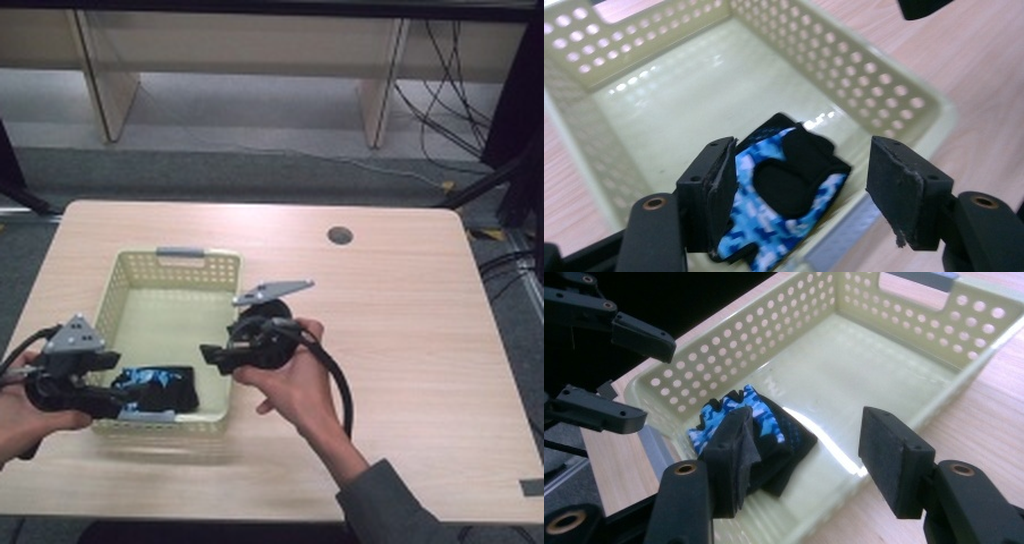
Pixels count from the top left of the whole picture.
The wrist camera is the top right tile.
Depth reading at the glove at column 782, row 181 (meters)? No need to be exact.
0.20 m
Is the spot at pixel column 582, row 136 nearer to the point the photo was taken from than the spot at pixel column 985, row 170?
yes
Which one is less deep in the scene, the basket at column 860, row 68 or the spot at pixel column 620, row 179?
the spot at pixel column 620, row 179
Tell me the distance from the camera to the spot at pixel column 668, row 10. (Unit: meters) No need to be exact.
0.27 m
